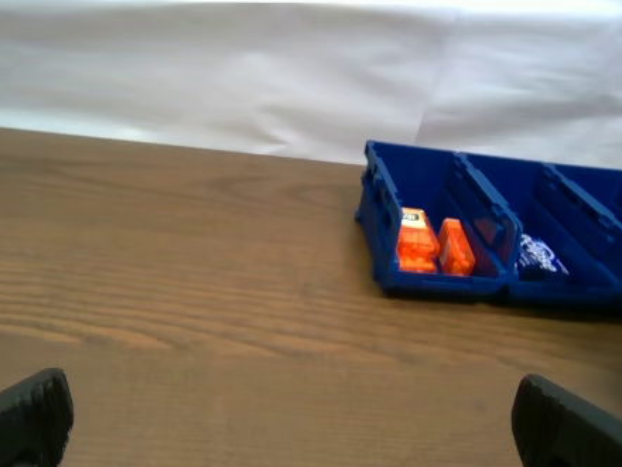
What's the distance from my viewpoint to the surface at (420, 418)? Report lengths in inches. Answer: 11.9 in
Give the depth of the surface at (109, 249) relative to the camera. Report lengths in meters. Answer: 0.401 m
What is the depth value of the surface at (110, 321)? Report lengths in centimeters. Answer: 32.9 cm
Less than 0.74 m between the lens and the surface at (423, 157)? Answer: yes
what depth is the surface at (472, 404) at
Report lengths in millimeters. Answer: 320 mm
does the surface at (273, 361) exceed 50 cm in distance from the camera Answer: no
